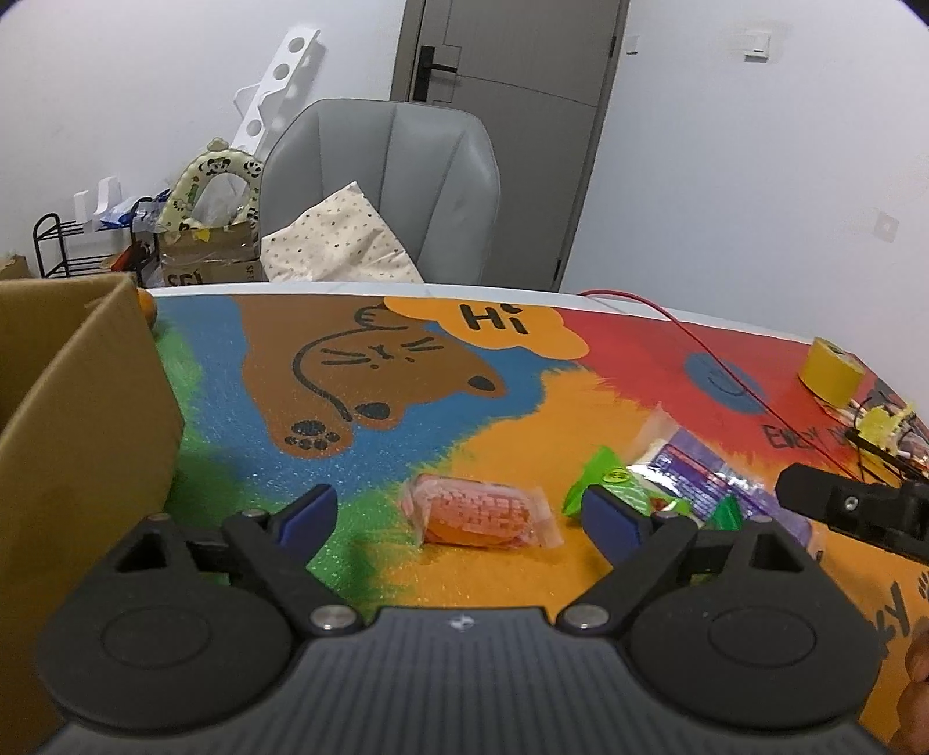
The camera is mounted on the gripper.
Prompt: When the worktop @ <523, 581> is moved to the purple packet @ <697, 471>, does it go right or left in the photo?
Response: Right.

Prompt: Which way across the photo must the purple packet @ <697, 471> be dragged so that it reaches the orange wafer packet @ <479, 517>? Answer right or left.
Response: Left.

